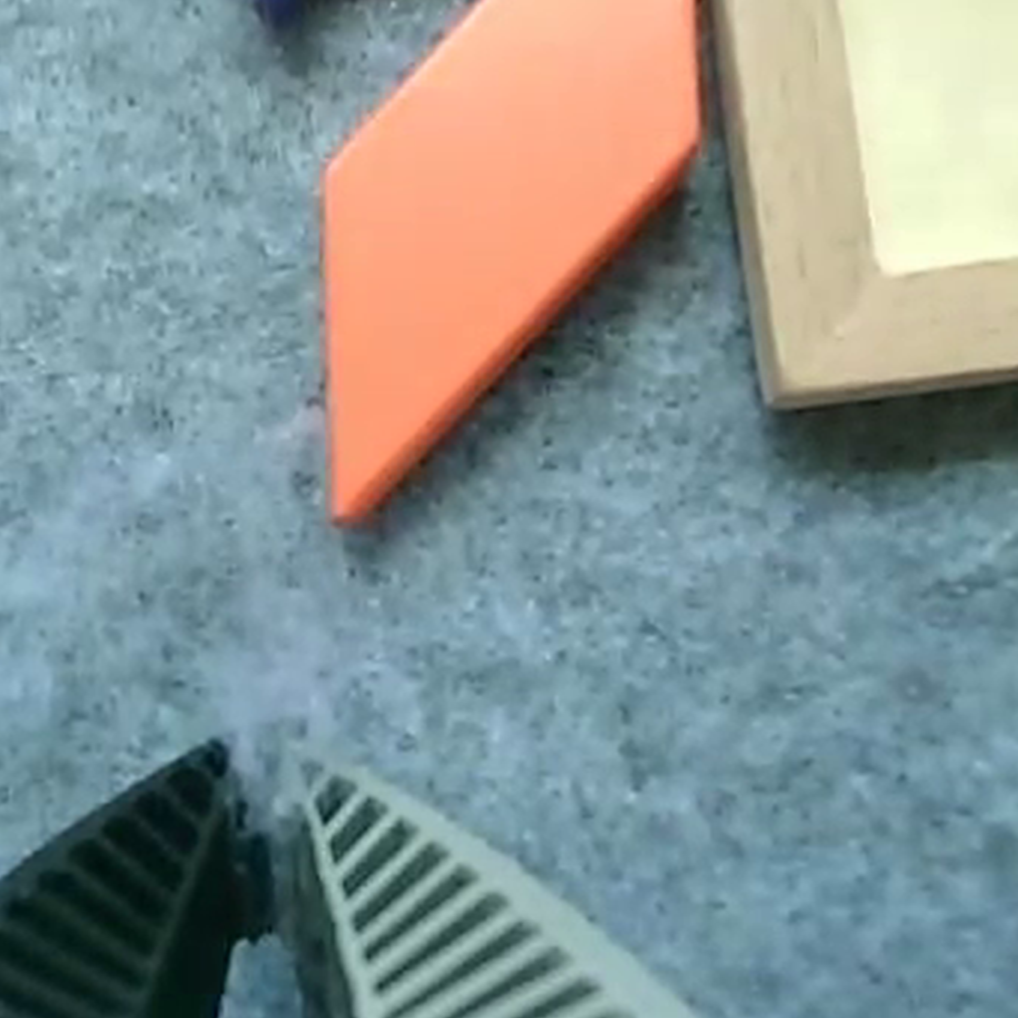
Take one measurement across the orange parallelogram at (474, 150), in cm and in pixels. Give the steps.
Real span ≈ 2.6 cm
Endpoints: (399, 83), (602, 264)
Span in pixels = √((602 − 399)² + (264 − 83)²) = 272 px
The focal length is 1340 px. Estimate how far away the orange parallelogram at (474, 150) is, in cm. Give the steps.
Distance from the camera = focal length × real span / span in pixels = 1340 × 2.6 / 272 = 12.8 cm
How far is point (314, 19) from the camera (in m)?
0.140
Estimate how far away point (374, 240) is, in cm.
12.8
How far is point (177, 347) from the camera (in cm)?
14.0
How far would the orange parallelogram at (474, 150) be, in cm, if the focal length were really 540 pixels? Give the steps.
Distance from the camera = focal length × real span / span in pixels = 540 × 2.6 / 272 = 5.2 cm
